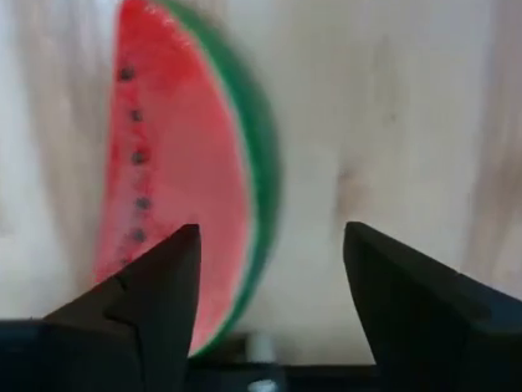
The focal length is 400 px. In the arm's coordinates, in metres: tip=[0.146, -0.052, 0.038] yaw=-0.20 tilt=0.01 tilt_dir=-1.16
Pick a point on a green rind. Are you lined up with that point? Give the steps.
Green rind: pixel (240, 87)
Going straight down, the gripper lands at: (261, 182)
Gap right in the image ≈ -0.008 m
Gap up in the image ≈ 0.034 m
Image right, in the arm's axes = (cos(yaw), sin(yaw)) = (cos(-0.20), sin(-0.20)) = (0.980, -0.199)
Image up, in the arm's axes = (-sin(yaw), cos(yaw)) = (0.199, 0.980)
Move = gap right × image right + gap up × image up = -0.008 × (0.980, -0.199) + 0.034 × (0.199, 0.980) = (-0.001, 0.035) m
Goal = tip + move = (0.146, -0.052) + (-0.001, 0.035) = (0.145, -0.017) m
Distance to move = √((-0.001)² + 0.035²) = 0.035 m
Lined up (within 0.02 m)? 0.035 ≥ 0.02, so no
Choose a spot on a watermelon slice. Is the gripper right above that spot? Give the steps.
Watermelon slice: pixel (190, 173)
Going straight down, the gripper lands at: (261, 182)
Gap right in the image ≈ -0.026 m
Gap up in the image ≈ 0.005 m
Image right, in the arm's axes = (cos(yaw), sin(yaw)) = (cos(-0.20), sin(-0.20)) = (0.980, -0.199)
Image up, in the arm's axes = (-sin(yaw), cos(yaw)) = (0.199, 0.980)
Move = gap right × image right + gap up × image up = -0.026 × (0.980, -0.199) + 0.005 × (0.199, 0.980) = (-0.024, 0.010) m
Goal = tip + move = (0.146, -0.052) + (-0.024, 0.010) = (0.122, -0.042) m
Distance to move = √((-0.024)² + 0.010²) = 0.026 m
Lined up (within 0.02 m)? 0.026 ≥ 0.02, so no
